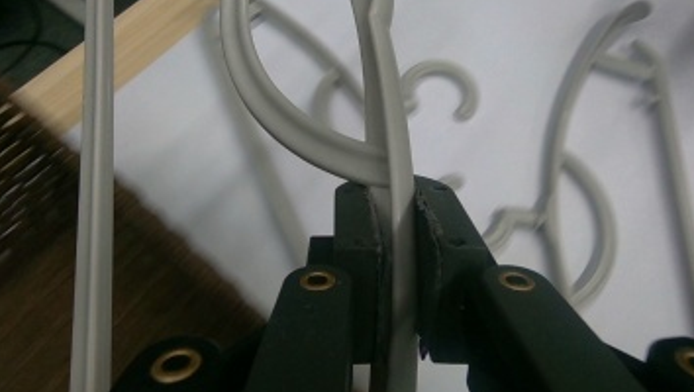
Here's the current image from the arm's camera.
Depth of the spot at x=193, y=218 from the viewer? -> Roughly 32.0 centimetres.
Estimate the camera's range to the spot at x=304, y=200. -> About 32.3 centimetres.
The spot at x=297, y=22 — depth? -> 39.6 centimetres from the camera.
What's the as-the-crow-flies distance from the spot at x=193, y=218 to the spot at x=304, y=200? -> Approximately 8.4 centimetres.
